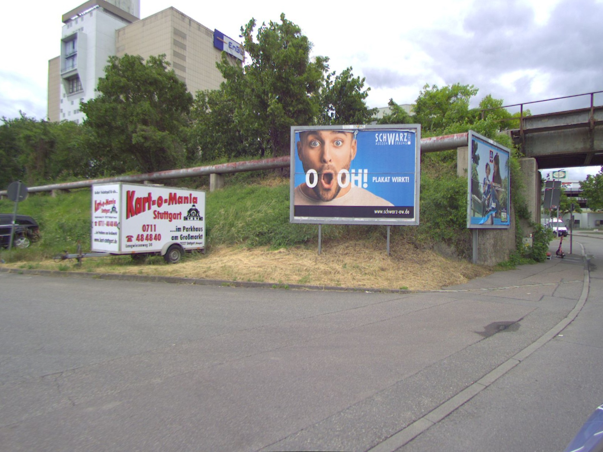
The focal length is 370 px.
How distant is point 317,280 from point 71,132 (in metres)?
51.1

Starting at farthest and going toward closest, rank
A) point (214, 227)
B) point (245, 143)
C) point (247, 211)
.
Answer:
point (245, 143) → point (214, 227) → point (247, 211)

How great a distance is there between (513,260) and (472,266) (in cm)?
338

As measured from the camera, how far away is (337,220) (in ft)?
36.5

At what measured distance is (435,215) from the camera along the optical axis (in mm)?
11569

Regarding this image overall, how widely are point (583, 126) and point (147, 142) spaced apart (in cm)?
2349

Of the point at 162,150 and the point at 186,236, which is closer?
the point at 186,236

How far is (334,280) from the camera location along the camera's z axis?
29.1ft

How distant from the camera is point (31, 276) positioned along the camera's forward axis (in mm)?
9361

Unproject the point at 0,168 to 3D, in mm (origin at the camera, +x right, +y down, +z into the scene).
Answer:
(-35234, -6512, 44425)

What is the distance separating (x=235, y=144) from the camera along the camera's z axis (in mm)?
36021

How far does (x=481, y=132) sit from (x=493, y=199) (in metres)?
4.34

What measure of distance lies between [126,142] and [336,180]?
1969cm

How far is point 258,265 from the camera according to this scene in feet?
32.2

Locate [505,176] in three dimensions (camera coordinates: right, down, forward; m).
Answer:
(7.30, -1.71, 13.19)

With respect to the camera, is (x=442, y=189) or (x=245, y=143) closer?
(x=442, y=189)

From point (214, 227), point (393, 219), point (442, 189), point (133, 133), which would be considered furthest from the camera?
point (133, 133)

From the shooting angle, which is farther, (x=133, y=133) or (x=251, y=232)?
(x=133, y=133)

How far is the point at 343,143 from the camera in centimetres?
1103

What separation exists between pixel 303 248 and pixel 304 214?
3.62 ft

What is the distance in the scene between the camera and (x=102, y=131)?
25963mm

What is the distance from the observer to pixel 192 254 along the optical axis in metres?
12.3

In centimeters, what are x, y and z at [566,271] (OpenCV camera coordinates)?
(899, 148, 1253)
